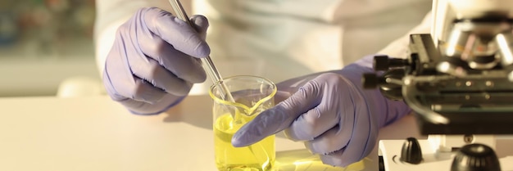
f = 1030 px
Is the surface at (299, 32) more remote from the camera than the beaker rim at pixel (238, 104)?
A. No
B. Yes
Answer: B
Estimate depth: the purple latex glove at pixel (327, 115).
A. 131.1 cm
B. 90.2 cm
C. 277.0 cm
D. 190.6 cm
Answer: B
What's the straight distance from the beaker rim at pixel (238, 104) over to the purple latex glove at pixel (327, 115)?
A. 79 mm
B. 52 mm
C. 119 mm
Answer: A
